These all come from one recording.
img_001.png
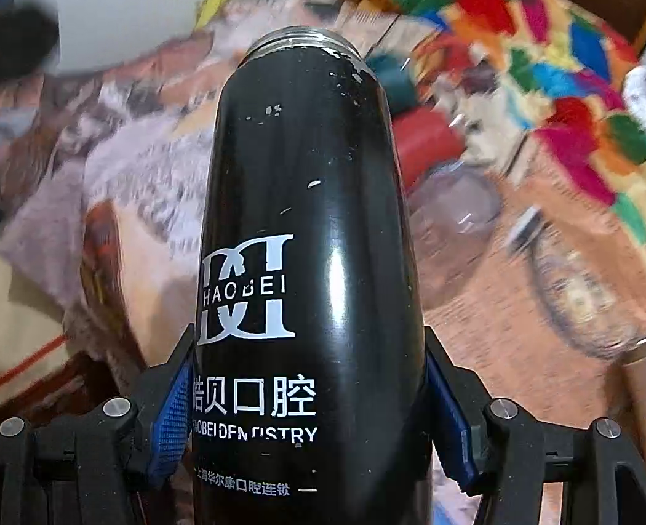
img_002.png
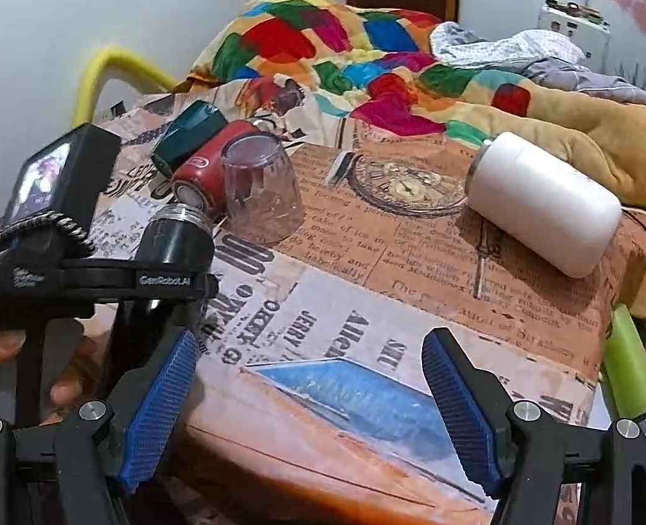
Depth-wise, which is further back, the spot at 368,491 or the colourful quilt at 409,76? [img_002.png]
the colourful quilt at 409,76

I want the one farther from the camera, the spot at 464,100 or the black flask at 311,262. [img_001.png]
the spot at 464,100

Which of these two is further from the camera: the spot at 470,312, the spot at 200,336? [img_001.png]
the spot at 470,312

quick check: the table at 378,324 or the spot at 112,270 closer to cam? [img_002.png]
the spot at 112,270

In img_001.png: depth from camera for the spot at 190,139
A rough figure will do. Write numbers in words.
three hundred twenty-six millimetres

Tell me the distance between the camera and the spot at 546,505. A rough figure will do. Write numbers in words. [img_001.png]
one hundred ninety-one millimetres

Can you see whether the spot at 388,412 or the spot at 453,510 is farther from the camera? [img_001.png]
the spot at 453,510

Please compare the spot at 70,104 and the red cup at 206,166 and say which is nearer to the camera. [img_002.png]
the red cup at 206,166

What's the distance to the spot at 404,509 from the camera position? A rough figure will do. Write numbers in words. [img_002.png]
one hundred ninety-nine millimetres

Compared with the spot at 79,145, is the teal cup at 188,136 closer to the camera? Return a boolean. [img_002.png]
false

